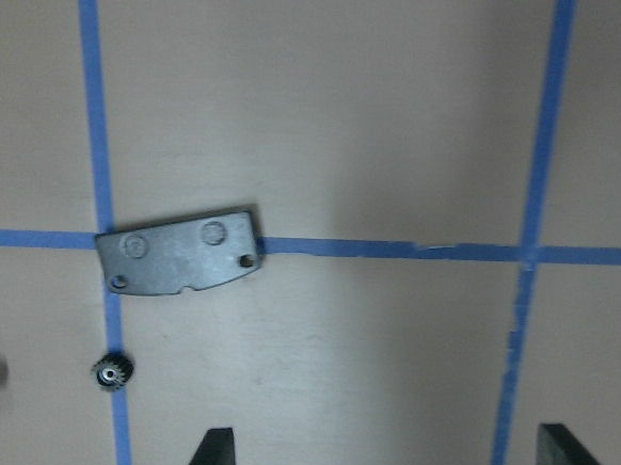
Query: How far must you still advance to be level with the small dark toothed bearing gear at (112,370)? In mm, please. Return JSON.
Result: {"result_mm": 133}
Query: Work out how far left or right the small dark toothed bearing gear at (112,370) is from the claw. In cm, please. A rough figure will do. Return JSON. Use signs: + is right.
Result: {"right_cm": -15}
